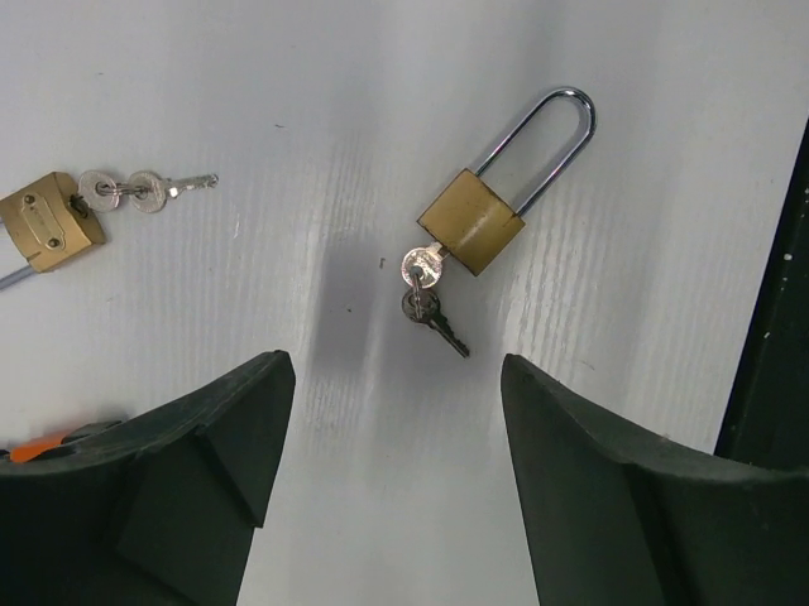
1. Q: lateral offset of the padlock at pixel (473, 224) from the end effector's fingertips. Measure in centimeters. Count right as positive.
+2.6
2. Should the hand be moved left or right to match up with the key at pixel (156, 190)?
left
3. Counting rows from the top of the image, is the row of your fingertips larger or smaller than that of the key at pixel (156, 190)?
larger
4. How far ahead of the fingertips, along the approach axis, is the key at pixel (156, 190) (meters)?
0.067
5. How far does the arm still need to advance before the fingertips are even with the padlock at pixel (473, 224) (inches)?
2.0
